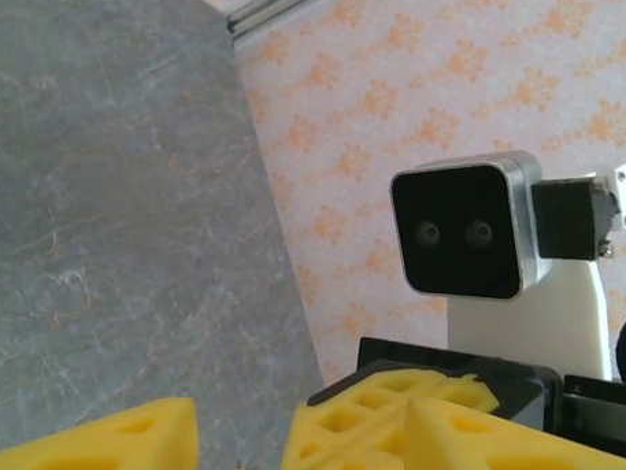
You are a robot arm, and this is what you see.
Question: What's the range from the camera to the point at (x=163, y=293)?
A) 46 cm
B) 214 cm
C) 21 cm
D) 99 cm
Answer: A) 46 cm

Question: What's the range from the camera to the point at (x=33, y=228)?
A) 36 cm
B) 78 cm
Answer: A) 36 cm

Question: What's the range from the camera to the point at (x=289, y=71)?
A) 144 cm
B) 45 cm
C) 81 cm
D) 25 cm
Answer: C) 81 cm

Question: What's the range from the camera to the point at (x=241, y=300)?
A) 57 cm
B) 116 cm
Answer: A) 57 cm

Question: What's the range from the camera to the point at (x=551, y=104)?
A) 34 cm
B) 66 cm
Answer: B) 66 cm

